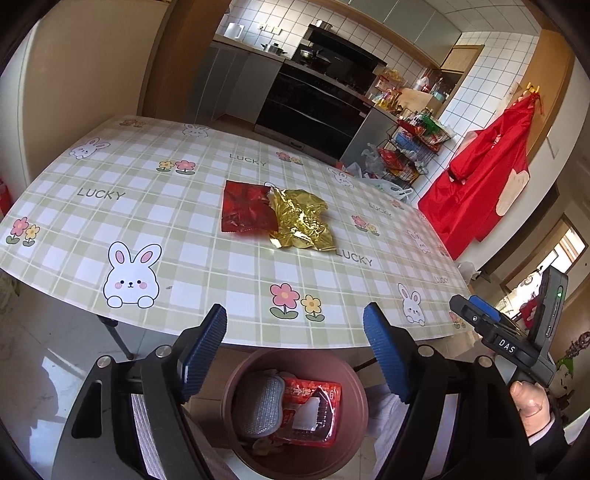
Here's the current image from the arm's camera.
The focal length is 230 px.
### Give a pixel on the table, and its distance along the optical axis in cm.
<155, 222>, 28.2 cm

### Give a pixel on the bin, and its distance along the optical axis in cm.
<295, 417>, 35.8 cm

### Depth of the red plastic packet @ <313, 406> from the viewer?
37.6 cm

